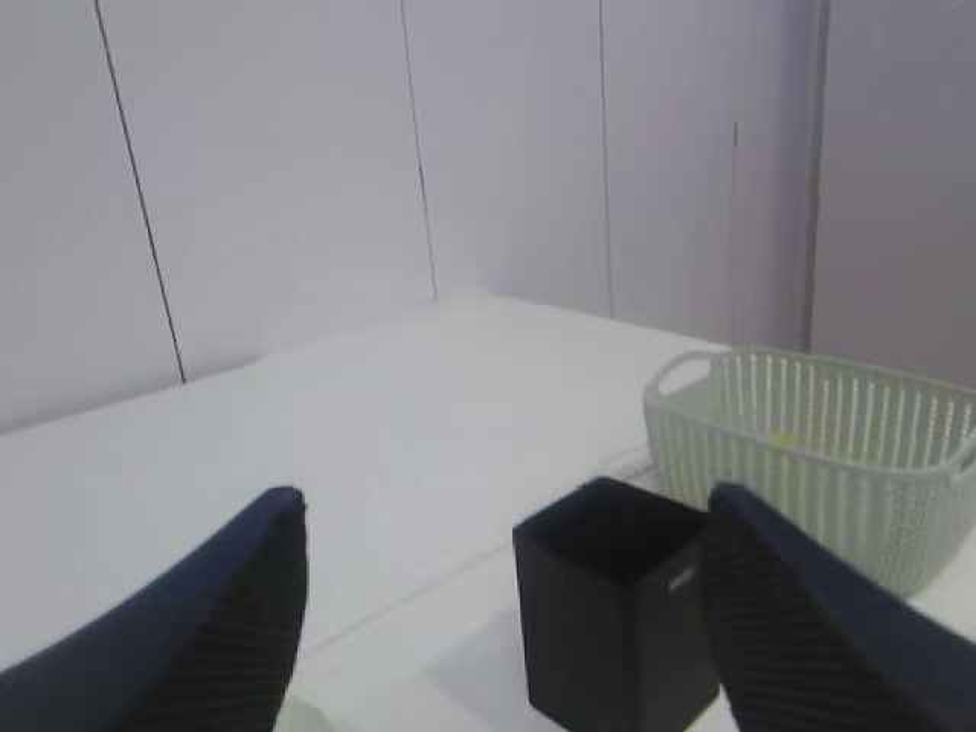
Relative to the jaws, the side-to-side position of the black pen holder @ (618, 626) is 0.055 m right.
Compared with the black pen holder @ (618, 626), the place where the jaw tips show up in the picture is higher.
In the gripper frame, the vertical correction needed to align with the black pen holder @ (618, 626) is 0.168 m down.
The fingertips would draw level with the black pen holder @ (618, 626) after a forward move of 0.169 m.
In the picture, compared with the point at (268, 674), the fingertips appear higher.
